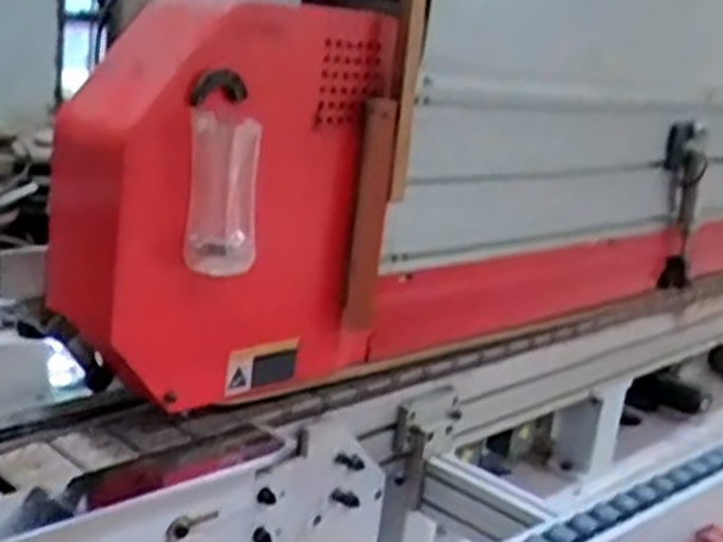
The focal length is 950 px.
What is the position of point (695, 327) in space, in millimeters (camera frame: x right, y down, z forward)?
(592, 100, 1726)

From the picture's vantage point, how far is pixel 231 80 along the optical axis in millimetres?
837

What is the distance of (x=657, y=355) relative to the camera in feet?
5.468

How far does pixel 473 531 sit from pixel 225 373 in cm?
41.0

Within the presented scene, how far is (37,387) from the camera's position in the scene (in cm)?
92.2

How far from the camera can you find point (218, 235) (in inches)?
32.79

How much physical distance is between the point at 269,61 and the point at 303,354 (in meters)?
0.319

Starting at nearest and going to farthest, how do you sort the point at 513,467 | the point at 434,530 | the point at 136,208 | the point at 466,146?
the point at 136,208 < the point at 434,530 < the point at 466,146 < the point at 513,467

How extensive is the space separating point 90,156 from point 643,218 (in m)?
0.865

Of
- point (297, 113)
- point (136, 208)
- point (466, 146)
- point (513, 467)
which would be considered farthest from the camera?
point (513, 467)

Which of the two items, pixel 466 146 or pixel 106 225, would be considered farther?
pixel 466 146

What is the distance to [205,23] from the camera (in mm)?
821

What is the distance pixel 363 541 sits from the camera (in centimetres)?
114.9

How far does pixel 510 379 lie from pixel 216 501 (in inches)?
21.10

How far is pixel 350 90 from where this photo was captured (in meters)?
0.934

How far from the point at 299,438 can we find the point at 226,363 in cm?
13.1

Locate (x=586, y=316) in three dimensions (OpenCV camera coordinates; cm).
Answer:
(32.8, 6.7, 141.4)

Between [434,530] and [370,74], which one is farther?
[434,530]

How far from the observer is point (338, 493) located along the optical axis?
3.577ft

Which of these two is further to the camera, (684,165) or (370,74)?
(684,165)

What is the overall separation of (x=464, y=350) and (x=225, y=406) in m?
0.374

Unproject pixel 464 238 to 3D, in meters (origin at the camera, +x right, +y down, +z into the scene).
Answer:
(0.161, -0.050, 1.506)

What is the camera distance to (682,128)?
4.478 feet
